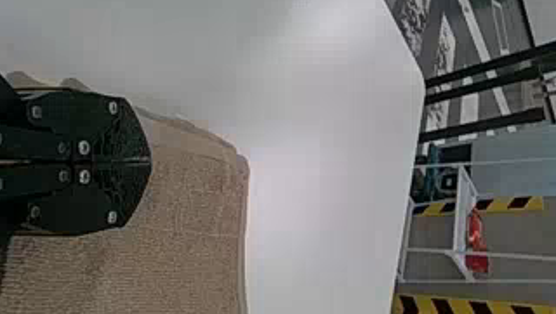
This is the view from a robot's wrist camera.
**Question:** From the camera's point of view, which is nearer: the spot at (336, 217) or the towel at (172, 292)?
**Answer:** The towel at (172, 292).

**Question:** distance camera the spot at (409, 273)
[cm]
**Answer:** 220 centimetres.

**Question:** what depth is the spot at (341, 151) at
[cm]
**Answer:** 50 centimetres.

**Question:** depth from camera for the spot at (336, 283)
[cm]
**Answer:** 44 centimetres.

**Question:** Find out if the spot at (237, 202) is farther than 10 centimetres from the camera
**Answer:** Yes.

